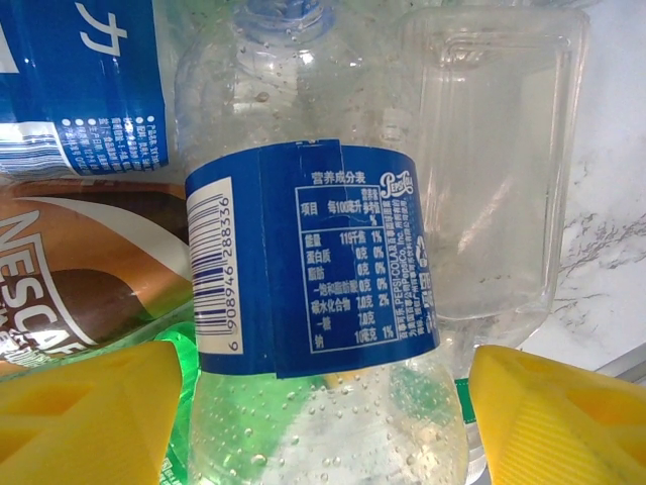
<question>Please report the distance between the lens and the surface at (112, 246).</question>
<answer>About 4.4 inches.</answer>
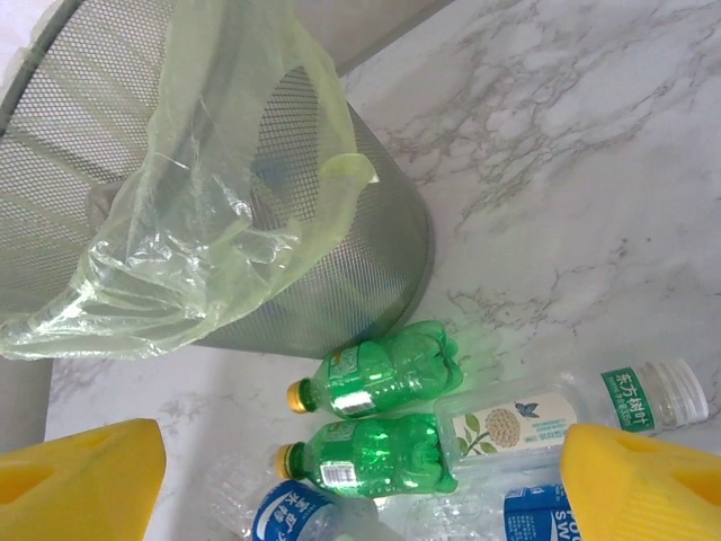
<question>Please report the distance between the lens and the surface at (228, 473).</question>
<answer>About 18.8 inches.</answer>
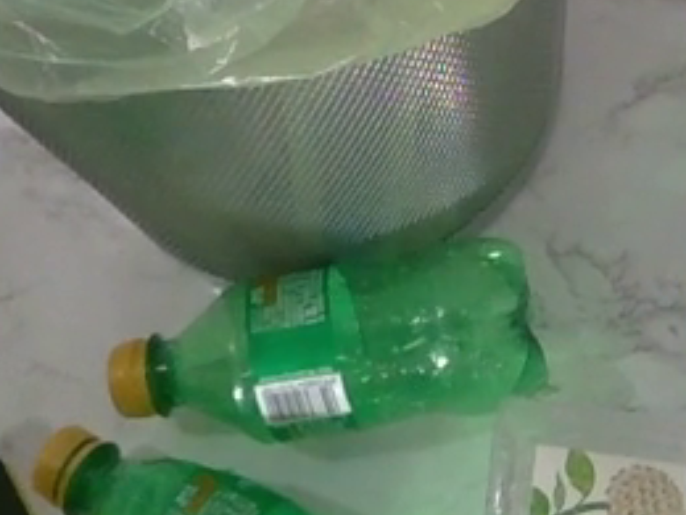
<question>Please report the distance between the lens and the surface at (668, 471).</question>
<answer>About 12.9 inches.</answer>
